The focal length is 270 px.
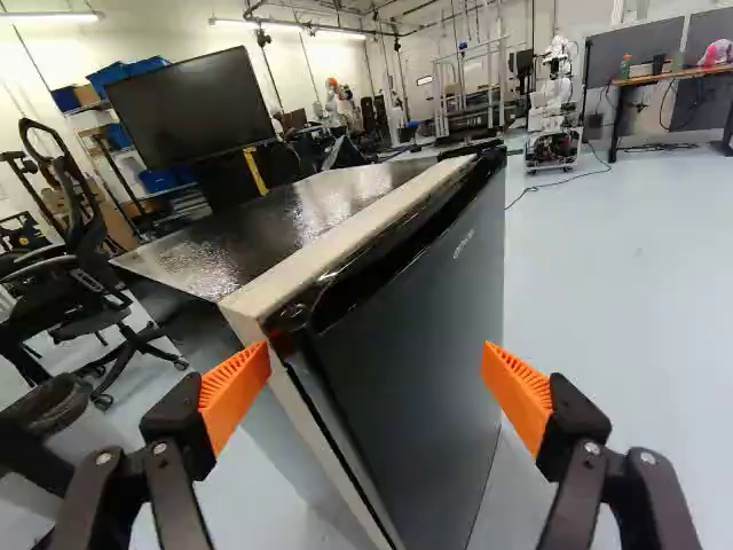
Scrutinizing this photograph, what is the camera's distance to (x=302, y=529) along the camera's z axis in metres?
0.722

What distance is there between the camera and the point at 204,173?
3428mm

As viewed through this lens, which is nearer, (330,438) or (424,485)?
(330,438)

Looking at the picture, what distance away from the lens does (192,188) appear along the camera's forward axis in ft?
13.372

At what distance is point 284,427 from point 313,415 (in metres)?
0.114

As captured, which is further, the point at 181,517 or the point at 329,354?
the point at 329,354

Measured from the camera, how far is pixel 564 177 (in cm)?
267.7

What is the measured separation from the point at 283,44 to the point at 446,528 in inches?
316.14

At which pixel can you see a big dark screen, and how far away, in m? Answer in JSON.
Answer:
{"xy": [194, 103], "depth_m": 2.854}

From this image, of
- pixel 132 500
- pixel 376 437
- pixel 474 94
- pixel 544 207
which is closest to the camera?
pixel 132 500

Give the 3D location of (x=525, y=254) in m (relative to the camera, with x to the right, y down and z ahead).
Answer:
(0.899, -0.192, 1.663)

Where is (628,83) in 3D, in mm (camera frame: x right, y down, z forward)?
(2327, -1891, 2443)

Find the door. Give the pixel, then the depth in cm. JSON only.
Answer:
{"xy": [424, 343], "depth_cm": 27.0}

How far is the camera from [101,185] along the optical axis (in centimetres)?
347.4

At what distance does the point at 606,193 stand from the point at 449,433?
8.740 feet

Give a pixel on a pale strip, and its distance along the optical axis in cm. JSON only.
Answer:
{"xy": [345, 235], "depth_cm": 24.3}

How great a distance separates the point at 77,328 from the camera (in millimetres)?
1143

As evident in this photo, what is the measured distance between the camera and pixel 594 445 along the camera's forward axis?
10.7 centimetres

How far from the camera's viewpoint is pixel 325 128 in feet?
19.146

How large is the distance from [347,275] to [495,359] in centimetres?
10.9
